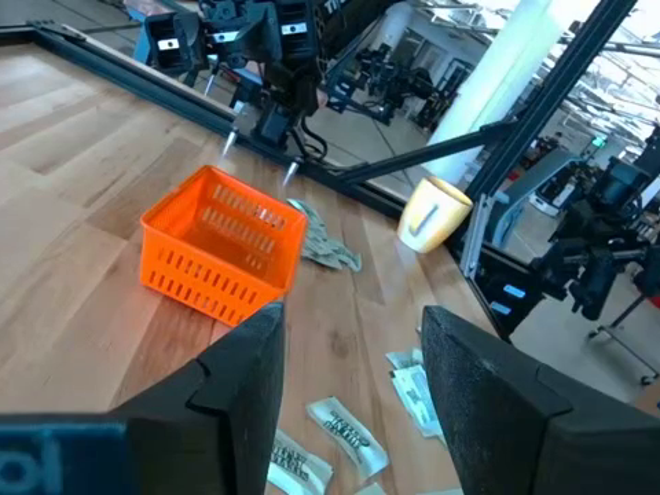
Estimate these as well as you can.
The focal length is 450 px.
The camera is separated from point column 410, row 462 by 31.7 cm.
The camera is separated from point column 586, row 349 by 306.1 cm.
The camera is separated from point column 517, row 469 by 6.6 cm.
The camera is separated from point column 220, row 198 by 43.3 cm.
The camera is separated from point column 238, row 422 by 6.6 cm.
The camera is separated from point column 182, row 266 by 30.8 cm.
